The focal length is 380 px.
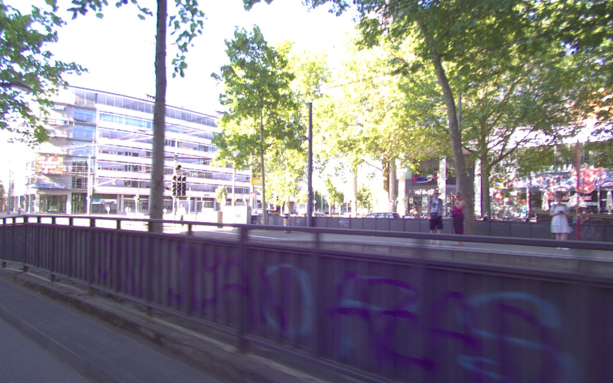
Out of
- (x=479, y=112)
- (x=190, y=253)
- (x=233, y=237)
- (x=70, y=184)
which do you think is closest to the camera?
(x=190, y=253)

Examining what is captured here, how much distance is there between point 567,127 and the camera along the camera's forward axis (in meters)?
32.7

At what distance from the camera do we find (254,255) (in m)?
12.1

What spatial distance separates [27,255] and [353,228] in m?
14.6

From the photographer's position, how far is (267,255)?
11.9 metres

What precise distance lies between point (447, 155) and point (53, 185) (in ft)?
236

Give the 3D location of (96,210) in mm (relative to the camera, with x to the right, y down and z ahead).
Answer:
(-43733, 3970, 78280)

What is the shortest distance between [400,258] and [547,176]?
49.5m

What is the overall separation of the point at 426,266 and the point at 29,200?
88.5 m

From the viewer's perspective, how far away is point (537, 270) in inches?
388

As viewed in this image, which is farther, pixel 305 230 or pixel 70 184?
pixel 70 184

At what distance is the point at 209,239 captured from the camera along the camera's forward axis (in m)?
18.5

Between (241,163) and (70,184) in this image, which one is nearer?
(241,163)

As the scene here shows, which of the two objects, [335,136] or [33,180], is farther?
[33,180]

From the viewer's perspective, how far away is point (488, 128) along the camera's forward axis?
28340mm

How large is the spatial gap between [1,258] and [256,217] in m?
16.1

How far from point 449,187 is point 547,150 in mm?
20979

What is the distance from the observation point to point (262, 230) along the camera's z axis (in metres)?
22.0

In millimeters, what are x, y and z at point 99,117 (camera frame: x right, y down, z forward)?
(-42526, -14820, 77348)

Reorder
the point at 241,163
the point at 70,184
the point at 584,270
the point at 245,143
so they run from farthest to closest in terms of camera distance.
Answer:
the point at 70,184
the point at 241,163
the point at 245,143
the point at 584,270

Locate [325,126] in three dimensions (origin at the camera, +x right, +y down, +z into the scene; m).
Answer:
(1.63, -5.58, 33.92)

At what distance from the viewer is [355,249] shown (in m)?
13.5

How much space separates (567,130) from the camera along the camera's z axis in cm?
3275
